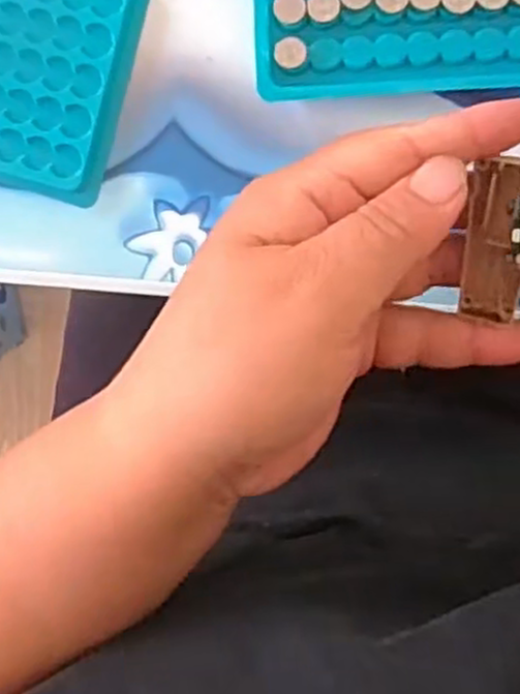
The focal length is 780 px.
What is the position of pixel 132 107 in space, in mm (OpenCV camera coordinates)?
(-49, -92, 289)

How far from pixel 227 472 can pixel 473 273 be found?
9.6cm

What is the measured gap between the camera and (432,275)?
253 mm

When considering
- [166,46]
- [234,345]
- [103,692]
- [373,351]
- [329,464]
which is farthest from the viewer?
[329,464]

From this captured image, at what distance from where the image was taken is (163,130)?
0.292m

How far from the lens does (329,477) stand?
0.344 m

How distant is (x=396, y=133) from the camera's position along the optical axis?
22.3 cm

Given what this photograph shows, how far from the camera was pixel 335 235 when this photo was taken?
20.6 centimetres

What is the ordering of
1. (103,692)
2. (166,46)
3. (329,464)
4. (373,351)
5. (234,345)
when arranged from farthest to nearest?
(329,464), (166,46), (373,351), (103,692), (234,345)

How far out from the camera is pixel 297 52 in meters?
0.270

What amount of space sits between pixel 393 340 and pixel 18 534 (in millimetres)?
127

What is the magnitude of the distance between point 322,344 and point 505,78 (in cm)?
14.6

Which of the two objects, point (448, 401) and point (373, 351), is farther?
point (448, 401)

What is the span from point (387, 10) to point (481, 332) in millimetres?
116

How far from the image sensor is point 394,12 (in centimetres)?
27.0

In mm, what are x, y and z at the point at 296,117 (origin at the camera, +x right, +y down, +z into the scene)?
(14, -87, 292)

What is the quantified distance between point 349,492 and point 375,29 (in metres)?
0.181

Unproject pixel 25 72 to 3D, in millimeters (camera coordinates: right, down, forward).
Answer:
(-89, -104, 280)

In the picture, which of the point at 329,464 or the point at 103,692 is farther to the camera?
the point at 329,464

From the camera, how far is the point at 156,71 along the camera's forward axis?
28.7cm

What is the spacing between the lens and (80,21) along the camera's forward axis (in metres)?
0.276

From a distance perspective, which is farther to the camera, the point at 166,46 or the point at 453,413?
the point at 453,413

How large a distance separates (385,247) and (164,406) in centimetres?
7.0
